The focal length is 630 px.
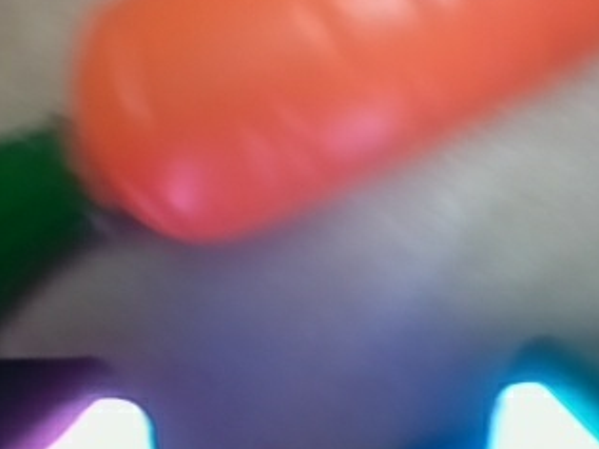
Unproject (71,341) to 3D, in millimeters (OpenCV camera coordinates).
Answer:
(-34, 17, 93)

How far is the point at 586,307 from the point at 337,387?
0.128 feet

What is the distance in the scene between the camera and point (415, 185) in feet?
0.301

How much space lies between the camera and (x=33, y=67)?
8.7cm

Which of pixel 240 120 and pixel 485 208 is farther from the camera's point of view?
pixel 485 208

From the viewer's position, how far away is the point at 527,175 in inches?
3.62

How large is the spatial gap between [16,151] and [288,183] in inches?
1.52

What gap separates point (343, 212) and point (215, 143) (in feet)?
0.107

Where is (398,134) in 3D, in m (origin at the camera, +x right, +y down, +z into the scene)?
(0.011, -0.010, 0.067)

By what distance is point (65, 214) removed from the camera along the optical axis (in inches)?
3.22

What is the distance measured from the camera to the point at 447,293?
0.094 metres

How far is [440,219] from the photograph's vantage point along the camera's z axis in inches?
3.64

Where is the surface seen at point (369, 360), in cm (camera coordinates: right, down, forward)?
(1.0, 2.0, 9.4)

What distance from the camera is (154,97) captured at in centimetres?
6.2

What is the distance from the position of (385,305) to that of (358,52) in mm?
44

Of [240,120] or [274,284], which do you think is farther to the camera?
[274,284]

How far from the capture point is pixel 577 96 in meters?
0.091

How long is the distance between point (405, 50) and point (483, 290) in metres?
0.044

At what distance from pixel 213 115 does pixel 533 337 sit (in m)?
0.061

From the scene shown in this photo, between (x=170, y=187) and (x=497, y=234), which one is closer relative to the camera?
(x=170, y=187)

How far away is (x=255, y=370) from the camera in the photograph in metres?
0.094
